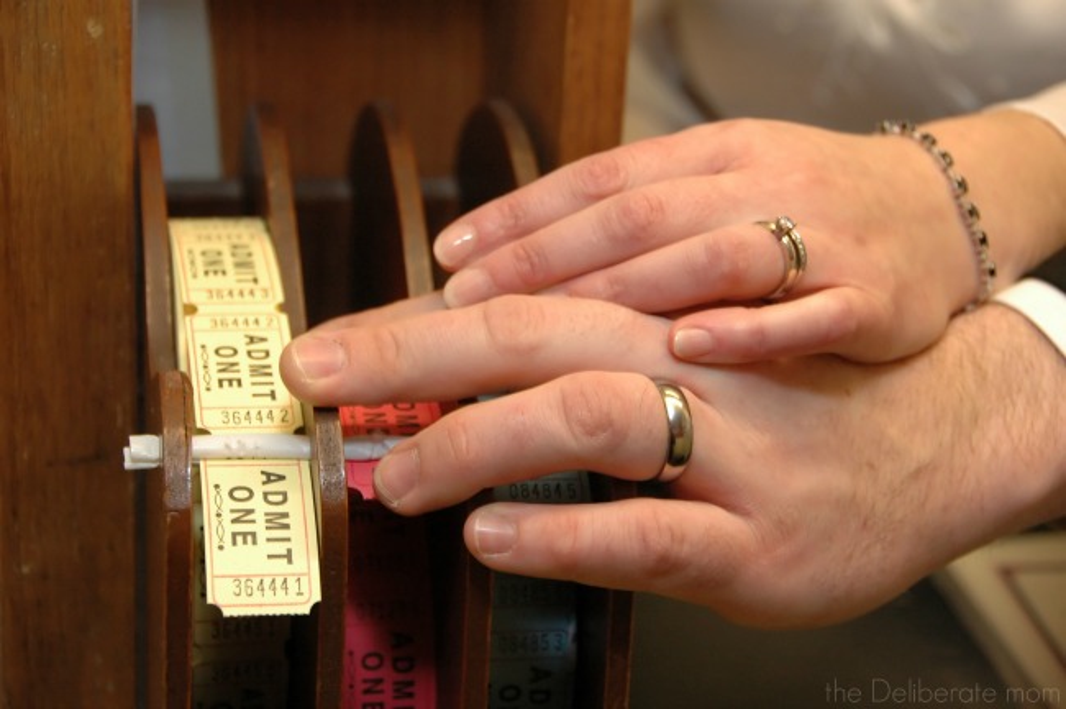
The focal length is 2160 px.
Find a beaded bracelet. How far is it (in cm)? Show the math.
Position in the image: (958, 201)
Endpoints: (911, 122), (991, 294)
Size in pixels = sqrt((991 - 911)^2 + (294 - 122)^2) = 190 px
True size ≈ 5.4 cm
Depth = focal length * true size / size in pixels = 2160 * 5.4 / 190 = 61.4 cm
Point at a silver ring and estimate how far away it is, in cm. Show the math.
Position in the image: (674, 432)
Endpoints: (674, 386), (674, 480)
Size in pixels = 480 - 386 = 94 px
True size ≈ 2.3 cm
Depth = focal length * true size / size in pixels = 2160 * 2.3 / 94 = 52.9 cm
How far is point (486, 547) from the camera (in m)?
0.513
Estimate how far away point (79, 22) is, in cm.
54.9
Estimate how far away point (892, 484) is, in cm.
56.3
